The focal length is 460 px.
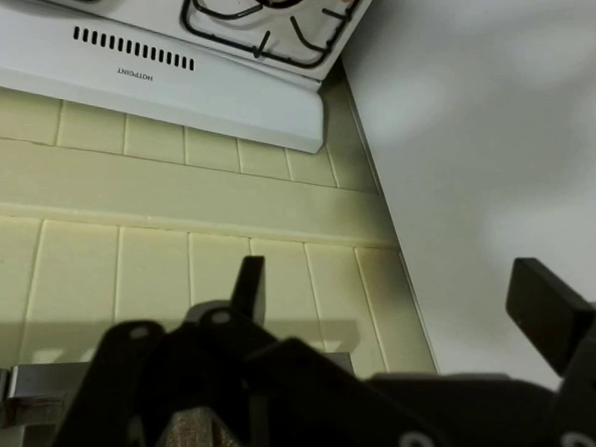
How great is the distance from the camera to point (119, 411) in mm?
83

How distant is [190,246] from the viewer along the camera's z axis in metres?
0.574

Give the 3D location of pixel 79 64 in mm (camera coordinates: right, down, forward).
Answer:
(-283, -205, 592)

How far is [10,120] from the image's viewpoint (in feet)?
1.850

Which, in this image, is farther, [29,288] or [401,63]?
[401,63]

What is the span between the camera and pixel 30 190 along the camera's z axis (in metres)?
0.516

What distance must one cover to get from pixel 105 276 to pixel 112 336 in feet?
1.443

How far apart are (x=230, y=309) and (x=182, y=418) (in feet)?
1.053

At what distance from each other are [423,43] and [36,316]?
1.964 ft

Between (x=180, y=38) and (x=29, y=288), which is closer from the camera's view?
(x=29, y=288)

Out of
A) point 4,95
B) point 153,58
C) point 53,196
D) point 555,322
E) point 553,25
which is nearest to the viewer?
point 555,322

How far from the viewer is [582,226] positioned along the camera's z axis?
1.416 feet

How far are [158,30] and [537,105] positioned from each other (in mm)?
507

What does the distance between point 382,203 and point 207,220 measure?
30.3 centimetres

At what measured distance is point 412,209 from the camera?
63.7 cm

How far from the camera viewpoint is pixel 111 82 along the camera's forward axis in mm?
602

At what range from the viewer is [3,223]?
0.496 m

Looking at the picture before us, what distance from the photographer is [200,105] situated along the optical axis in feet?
2.128

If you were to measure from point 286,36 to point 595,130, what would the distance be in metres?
0.438

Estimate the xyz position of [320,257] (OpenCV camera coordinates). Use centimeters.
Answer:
(3.1, 4.8, 64.5)

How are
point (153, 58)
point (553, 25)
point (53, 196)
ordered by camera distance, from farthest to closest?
point (153, 58) → point (53, 196) → point (553, 25)

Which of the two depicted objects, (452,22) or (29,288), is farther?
(452,22)

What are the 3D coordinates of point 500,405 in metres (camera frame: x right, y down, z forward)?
(0.039, 0.035, 0.088)
